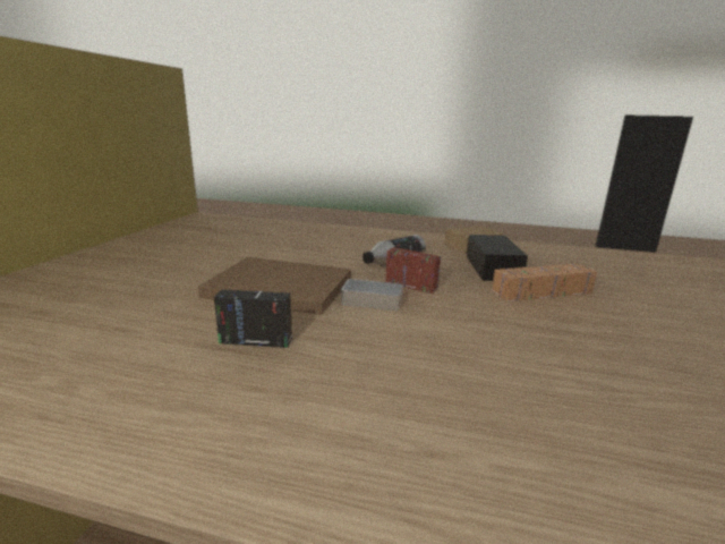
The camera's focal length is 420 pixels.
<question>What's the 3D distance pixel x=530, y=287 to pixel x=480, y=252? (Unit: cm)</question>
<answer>16.2 centimeters</answer>
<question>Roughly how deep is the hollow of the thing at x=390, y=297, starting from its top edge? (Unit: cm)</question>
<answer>2.9 centimeters</answer>
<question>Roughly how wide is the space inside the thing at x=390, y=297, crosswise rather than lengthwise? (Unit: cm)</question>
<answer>5.9 centimeters</answer>
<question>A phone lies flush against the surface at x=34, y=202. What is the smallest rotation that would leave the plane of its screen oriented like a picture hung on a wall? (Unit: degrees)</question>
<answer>0°</answer>
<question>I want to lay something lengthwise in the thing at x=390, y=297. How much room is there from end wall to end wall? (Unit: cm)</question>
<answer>11.0 centimeters</answer>
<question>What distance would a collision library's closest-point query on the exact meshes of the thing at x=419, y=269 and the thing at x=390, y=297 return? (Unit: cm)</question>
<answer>5.8 centimeters</answer>
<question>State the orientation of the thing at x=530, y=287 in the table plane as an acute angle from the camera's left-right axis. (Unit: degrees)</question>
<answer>16°</answer>
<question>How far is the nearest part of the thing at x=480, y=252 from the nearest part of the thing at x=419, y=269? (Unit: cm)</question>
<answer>12.7 centimeters</answer>
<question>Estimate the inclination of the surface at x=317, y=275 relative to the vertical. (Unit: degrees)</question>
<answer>90°</answer>
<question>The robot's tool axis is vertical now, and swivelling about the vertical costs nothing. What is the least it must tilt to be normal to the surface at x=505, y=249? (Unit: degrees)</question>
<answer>1°</answer>
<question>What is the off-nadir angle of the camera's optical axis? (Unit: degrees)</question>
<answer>70°</answer>
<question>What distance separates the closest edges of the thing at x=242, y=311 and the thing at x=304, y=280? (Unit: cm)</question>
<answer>9.9 centimeters</answer>
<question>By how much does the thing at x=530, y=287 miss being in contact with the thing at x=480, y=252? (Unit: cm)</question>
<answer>3.5 centimeters</answer>
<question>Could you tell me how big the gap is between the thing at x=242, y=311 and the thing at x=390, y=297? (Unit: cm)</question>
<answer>15.9 centimeters</answer>
